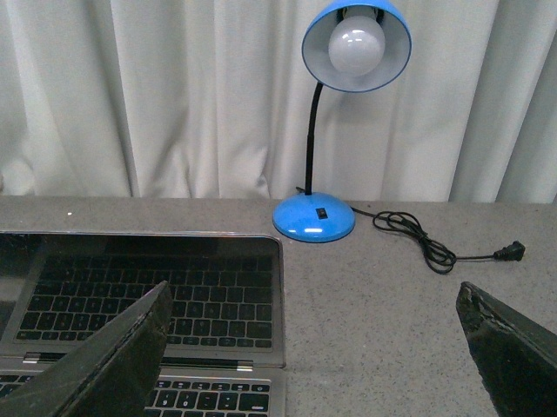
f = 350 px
Tell me if the blue desk lamp is further right than the fingers. (yes/no) -> yes
how far do I still have to push forward to be even with the blue desk lamp
(Unit: cm) No need to be exact. -> about 33 cm
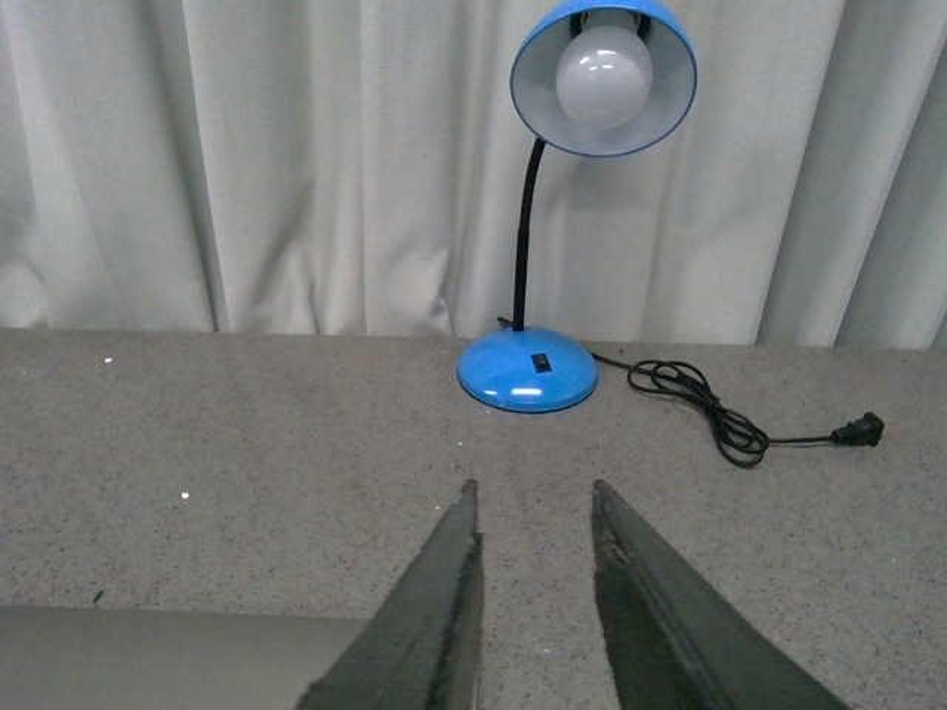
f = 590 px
Tell me if the blue desk lamp is further right than the fingers. (yes/no) -> yes
how far do I still have to push forward to be even with the blue desk lamp
(Unit: cm) No need to be exact. -> about 32 cm
